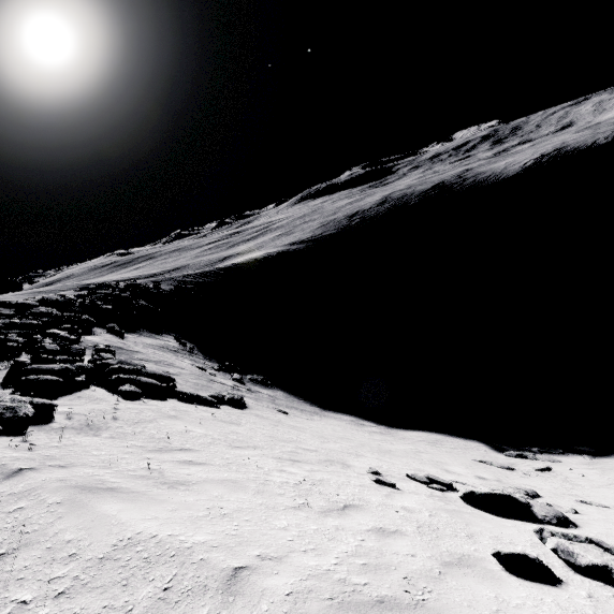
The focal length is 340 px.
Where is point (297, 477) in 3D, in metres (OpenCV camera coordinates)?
(-0.22, 3.96, 7.85)

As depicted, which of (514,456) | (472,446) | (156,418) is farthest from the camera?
(472,446)

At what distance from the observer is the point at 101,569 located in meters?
3.53

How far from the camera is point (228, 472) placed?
23.5ft

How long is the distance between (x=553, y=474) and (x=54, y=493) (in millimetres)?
19957

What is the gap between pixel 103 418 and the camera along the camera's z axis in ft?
30.3

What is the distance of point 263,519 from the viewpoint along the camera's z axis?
16.9ft

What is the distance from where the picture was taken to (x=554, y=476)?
16.2 m

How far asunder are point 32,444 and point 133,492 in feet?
9.00

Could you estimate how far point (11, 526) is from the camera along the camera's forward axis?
410cm

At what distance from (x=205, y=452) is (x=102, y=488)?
3439 millimetres

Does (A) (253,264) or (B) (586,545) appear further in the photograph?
(A) (253,264)

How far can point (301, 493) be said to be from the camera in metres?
6.78

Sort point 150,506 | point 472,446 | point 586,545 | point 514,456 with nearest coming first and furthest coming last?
point 150,506, point 586,545, point 514,456, point 472,446

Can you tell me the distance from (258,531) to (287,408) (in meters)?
15.0

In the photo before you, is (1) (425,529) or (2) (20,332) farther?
(2) (20,332)

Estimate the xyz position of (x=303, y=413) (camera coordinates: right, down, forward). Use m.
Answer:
(-0.24, 6.15, 19.48)

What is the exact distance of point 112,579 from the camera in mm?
3417

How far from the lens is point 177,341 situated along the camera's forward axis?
25106 millimetres

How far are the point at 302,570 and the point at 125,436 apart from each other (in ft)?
21.1

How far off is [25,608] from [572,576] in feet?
22.8

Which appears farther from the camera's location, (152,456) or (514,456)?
(514,456)

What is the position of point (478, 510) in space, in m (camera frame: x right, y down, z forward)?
(4.19, 5.01, 8.35)
